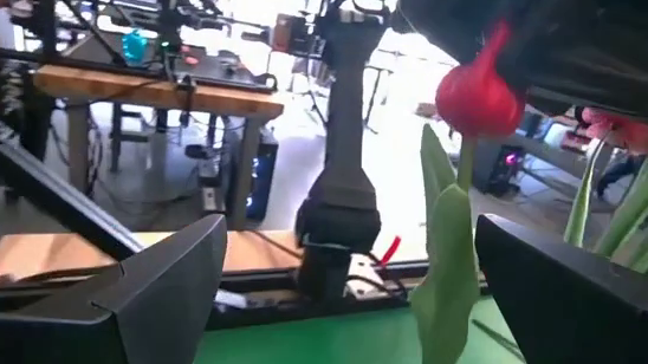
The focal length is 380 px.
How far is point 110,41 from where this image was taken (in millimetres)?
1545

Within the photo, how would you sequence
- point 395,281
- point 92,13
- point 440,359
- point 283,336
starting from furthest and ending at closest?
point 92,13 > point 395,281 > point 283,336 > point 440,359

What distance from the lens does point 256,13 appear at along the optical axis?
356.6cm

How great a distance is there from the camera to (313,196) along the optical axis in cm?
41.7

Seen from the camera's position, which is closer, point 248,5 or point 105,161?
point 105,161

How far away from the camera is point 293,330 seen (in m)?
0.437

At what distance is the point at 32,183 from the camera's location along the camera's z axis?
0.284 m

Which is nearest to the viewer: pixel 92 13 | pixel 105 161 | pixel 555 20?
pixel 555 20

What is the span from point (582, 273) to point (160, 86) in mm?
1398

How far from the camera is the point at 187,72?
4.894 feet

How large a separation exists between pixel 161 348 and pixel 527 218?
3688 millimetres

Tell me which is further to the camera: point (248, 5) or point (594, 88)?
point (248, 5)

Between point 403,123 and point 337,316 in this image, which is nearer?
point 337,316

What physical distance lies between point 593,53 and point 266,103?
133.7 cm

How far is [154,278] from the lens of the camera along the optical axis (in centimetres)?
6.8

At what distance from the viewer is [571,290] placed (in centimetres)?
7.4

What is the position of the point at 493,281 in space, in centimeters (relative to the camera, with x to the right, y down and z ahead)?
(4.4, 2.6, 10.0)

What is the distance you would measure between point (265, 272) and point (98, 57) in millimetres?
1284

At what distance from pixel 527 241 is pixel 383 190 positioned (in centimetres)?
313.2

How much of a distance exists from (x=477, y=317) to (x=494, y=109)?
0.481 metres

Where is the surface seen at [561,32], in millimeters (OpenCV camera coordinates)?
(73, -46, 116)

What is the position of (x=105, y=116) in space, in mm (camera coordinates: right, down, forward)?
(-1370, -413, 2395)

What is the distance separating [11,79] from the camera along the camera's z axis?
123.2cm
